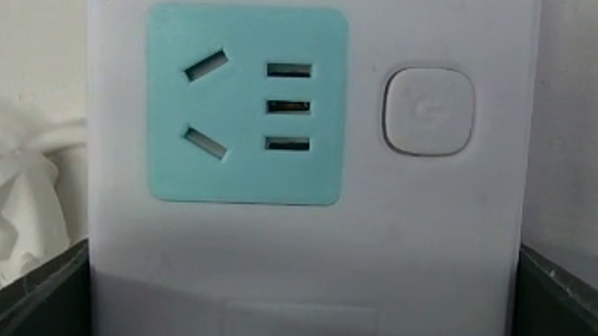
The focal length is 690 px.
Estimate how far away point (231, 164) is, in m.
0.119
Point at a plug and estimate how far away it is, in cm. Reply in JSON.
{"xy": [7, 215], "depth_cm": 19.5}
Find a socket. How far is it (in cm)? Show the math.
Position in the image: (247, 80)
Edge pixels: (244, 204), (248, 5)
Apparent span = √((248 - 244)² + (204 - 5)²) = 199 px
Real span ≈ 3.3 cm
Distance = focal length · real span / apparent span = 690 · 3.3 / 199 = 11.4 cm
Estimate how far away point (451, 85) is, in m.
0.117
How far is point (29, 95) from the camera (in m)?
0.208
